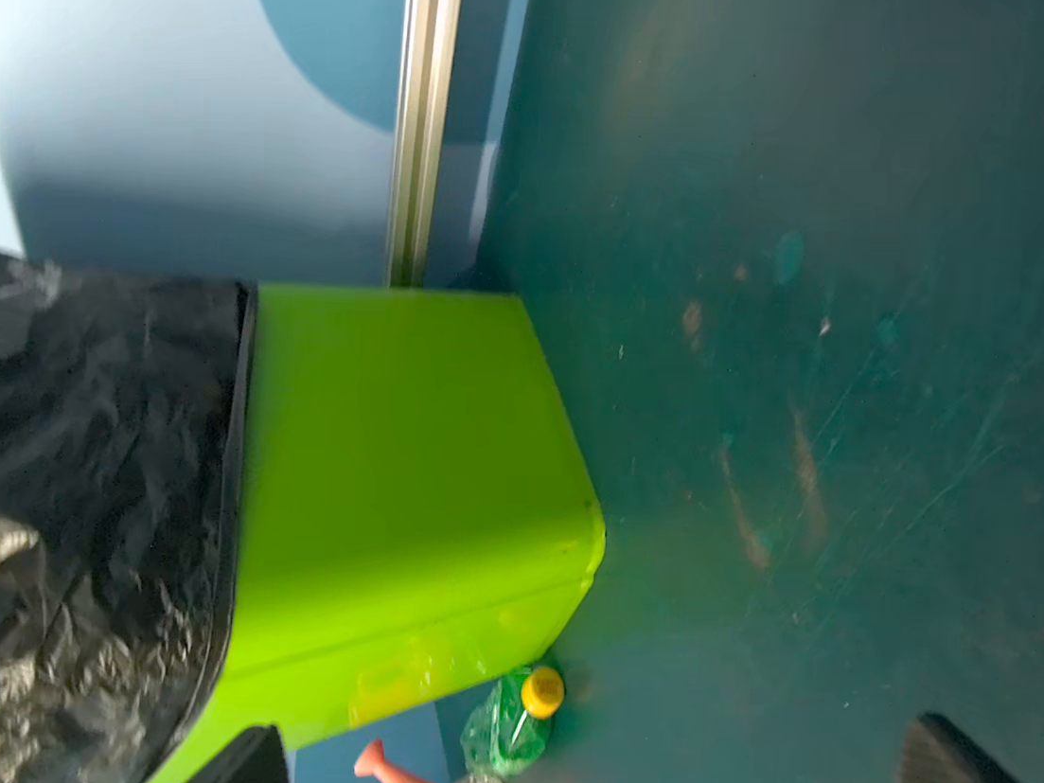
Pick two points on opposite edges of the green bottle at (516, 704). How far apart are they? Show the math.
Actual span ≈ 9.3 cm
Opposite edges: (490, 773), (531, 668)
Span in pixels = √((531 - 490)² + (773 - 668)²) = 113 px
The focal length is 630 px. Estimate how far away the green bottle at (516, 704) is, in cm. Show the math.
Distance = focal length · actual span / span in pixels = 630 · 9.3 / 113 = 51.8 cm
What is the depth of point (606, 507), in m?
0.406
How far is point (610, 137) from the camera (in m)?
0.371
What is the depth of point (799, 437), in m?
0.257
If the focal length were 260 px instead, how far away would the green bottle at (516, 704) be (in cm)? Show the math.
Distance = focal length · actual span / span in pixels = 260 · 9.3 / 113 = 21.4 cm
